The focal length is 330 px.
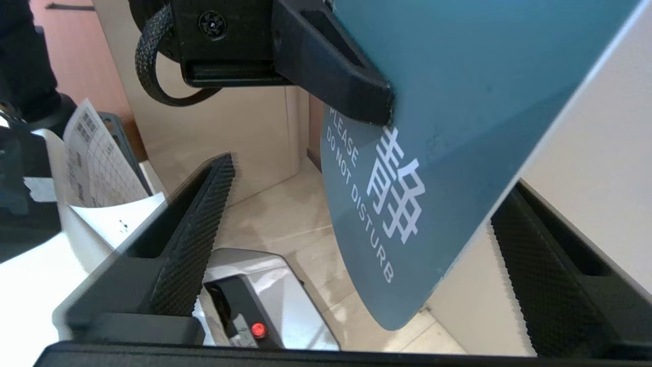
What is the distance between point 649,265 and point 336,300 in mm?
612

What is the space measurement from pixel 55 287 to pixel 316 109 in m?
0.912

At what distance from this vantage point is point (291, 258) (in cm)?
88.1

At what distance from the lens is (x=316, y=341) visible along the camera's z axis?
1.923ft

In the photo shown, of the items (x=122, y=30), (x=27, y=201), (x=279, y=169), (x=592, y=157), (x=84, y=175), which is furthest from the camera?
(x=279, y=169)

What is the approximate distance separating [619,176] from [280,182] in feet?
2.822

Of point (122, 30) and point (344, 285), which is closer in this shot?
point (122, 30)

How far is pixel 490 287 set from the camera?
0.588 meters

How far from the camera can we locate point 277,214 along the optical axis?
964 mm

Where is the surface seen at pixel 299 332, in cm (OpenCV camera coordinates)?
(-5.2, 26.6, 59.4)

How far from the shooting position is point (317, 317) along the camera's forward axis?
61.7 centimetres

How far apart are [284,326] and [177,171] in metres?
0.502

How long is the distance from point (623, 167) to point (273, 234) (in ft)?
2.520

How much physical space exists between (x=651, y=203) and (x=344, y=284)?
2.138ft

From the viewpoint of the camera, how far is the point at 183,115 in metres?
0.762

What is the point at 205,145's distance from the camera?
0.852m

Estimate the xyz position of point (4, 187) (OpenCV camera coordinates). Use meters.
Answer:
(-0.180, 0.001, 0.178)

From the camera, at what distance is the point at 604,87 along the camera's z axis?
0.951ft

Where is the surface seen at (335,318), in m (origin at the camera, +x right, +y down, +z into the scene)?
(0.018, 0.323, 0.793)

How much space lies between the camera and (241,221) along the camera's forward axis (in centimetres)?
93.6

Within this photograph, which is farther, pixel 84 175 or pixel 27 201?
pixel 84 175

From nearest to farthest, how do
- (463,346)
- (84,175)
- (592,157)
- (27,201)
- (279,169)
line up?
(27,201) → (84,175) → (592,157) → (463,346) → (279,169)

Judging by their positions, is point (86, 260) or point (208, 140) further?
point (208, 140)
